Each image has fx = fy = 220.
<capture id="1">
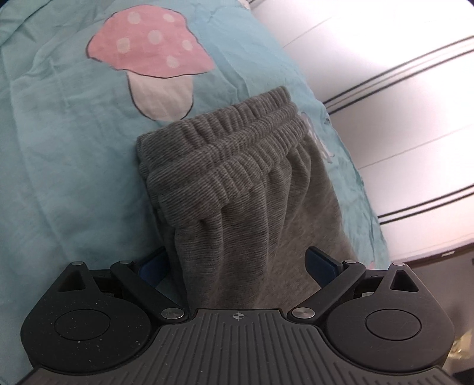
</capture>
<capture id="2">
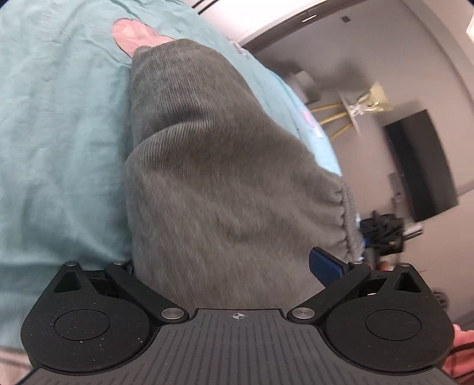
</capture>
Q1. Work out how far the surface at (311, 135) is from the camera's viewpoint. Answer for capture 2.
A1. 63.1 centimeters.

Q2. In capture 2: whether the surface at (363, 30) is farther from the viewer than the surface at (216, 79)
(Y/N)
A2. Y.

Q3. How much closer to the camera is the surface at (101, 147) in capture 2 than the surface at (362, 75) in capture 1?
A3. 77.5 centimeters.

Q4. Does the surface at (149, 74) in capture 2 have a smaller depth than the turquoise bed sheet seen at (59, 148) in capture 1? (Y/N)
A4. N.

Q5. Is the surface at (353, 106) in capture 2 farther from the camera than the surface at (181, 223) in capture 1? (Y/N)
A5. Y.

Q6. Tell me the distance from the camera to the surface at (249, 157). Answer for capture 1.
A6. 13.5 centimeters.

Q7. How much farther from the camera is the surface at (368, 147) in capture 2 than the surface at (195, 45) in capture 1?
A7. 153.4 centimeters.

